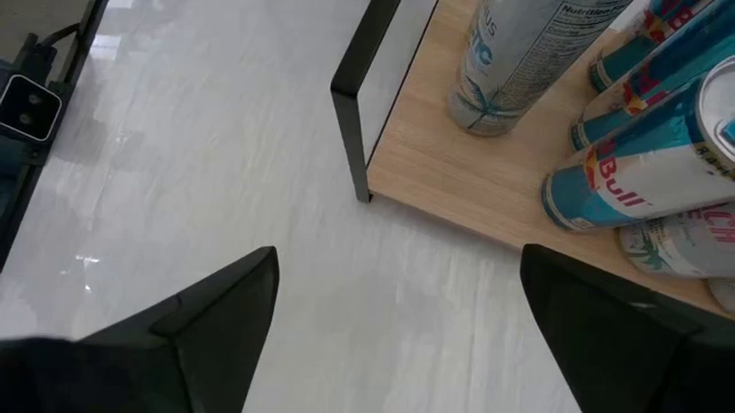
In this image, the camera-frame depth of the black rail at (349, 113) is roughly 154 millimeters.
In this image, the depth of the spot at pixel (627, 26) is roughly 241 millimeters.
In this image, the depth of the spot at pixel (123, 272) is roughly 306 millimeters.
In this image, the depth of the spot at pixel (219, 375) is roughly 73 millimeters.
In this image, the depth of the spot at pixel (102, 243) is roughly 312 millimeters.
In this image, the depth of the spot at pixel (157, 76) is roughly 348 millimeters.
